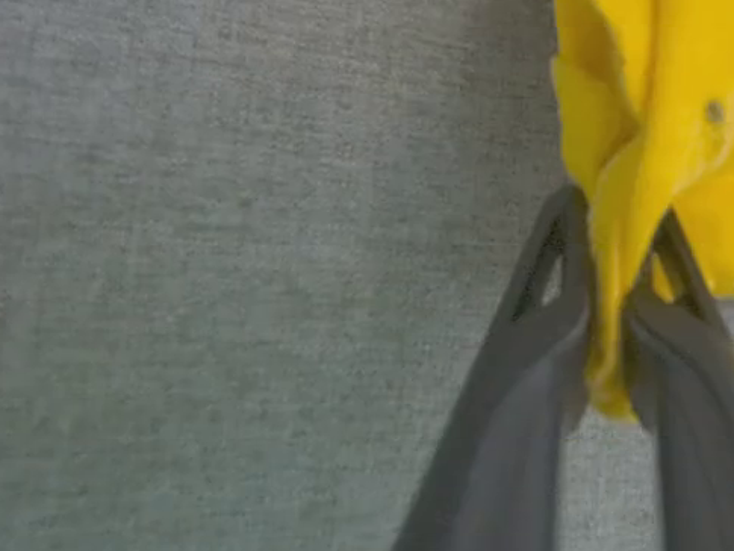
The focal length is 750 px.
Range to the surface at x=8, y=162? Answer: approximately 11.8 cm
Where along the depth axis is the surface at x=171, y=188, counting from the camera? Answer: approximately 12.3 cm
So is the surface at x=53, y=324 further from the camera than 6 cm, would you say? Answer: yes
Range to the surface at x=288, y=247? Answer: approximately 12.7 cm
